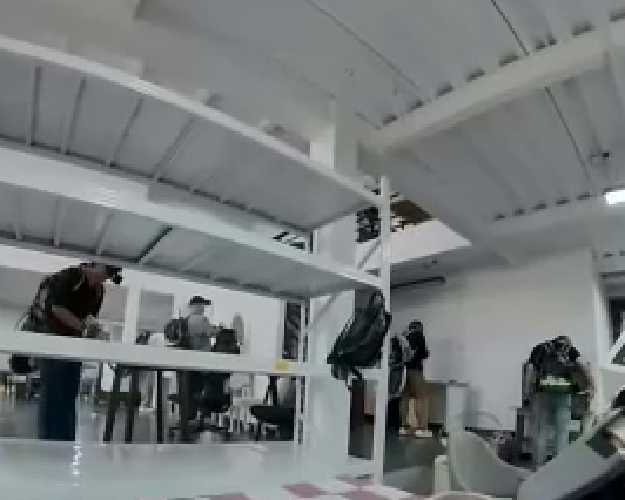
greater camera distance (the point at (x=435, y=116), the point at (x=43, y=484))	point at (x=435, y=116)
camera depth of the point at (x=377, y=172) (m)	3.2
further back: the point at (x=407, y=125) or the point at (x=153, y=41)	point at (x=407, y=125)
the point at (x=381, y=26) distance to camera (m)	2.1
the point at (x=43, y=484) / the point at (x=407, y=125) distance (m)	3.0
